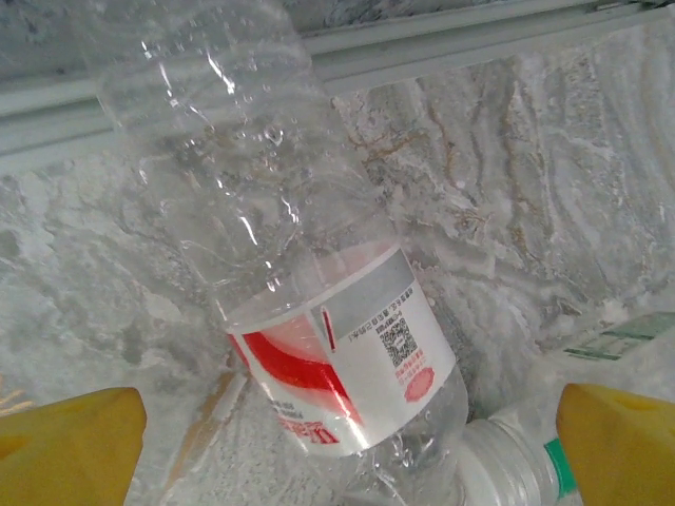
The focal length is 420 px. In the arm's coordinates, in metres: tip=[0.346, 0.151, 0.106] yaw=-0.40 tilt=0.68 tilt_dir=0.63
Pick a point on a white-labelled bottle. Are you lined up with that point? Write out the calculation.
White-labelled bottle: at (348, 326)
Spot straight below the gripper: (305, 382)
Gap right in the picture ~ 0.010 m
Gap up in the picture ~ 0.016 m
Picture right, in the arm's axes = (cos(yaw), sin(yaw)) = (cos(-0.40), sin(-0.40)) = (0.921, -0.389)
Picture up, in the arm's axes = (-sin(yaw), cos(yaw)) = (0.389, 0.921)
Move = gap right * picture right + gap up * picture up = 0.010 * (0.921, -0.389) + 0.016 * (0.389, 0.921) = (0.015, 0.011) m
Target = tip + move = (0.346, 0.151) + (0.015, 0.011) = (0.361, 0.162) m
Distance to move = sqrt(0.015**2 + 0.011**2) = 0.019 m
Lined up (within 0.02 m)? 0.019 < 0.02, so yes
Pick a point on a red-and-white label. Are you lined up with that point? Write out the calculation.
Red-and-white label: at (348, 366)
Spot straight below the gripper: (305, 382)
Gap right in the picture ~ 0.011 m
Gap up in the picture ~ 0.005 m
Picture right, in the arm's axes = (cos(yaw), sin(yaw)) = (cos(-0.40), sin(-0.40)) = (0.921, -0.389)
Picture up, in the arm's axes = (-sin(yaw), cos(yaw)) = (0.389, 0.921)
Move = gap right * picture right + gap up * picture up = 0.011 * (0.921, -0.389) + 0.005 * (0.389, 0.921) = (0.012, 0.000) m
Target = tip + move = (0.346, 0.151) + (0.012, 0.000) = (0.358, 0.151) m
Distance to move = sqrt(0.012**2 + 0.000**2) = 0.012 m
Lined up (within 0.02 m)? 0.012 < 0.02, so yes
